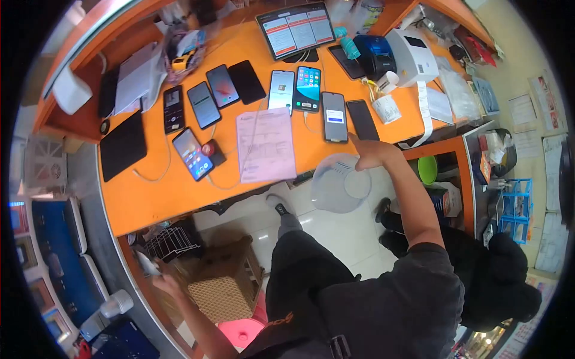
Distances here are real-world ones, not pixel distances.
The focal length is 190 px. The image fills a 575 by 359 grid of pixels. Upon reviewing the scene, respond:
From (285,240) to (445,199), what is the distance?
3.825 ft

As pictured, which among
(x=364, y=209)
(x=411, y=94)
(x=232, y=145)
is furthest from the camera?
(x=364, y=209)

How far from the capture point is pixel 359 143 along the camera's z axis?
0.426 metres

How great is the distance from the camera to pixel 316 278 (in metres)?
0.496

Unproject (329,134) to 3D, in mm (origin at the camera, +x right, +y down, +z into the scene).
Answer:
(110, -140, 529)

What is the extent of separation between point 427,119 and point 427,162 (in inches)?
27.32

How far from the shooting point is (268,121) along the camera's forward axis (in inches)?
20.17

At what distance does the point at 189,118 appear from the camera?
488mm

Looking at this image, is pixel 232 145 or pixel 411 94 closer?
pixel 232 145

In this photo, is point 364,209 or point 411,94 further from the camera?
point 364,209

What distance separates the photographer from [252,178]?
0.514 metres

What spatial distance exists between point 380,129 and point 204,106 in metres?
0.585

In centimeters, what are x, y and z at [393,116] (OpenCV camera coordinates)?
(33.4, -21.7, 51.7)

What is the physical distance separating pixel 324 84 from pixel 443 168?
126.4 centimetres

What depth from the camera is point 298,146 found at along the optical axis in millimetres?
526

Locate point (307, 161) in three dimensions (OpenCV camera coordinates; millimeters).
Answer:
(42, -58, 533)

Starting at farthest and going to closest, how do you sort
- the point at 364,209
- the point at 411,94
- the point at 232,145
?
the point at 364,209 → the point at 411,94 → the point at 232,145

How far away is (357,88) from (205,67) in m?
0.533

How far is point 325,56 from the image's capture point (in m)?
0.553

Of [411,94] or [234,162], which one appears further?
[411,94]

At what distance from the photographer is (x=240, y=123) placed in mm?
505

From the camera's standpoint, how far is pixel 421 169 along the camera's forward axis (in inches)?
43.44

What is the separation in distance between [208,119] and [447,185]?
1.497m
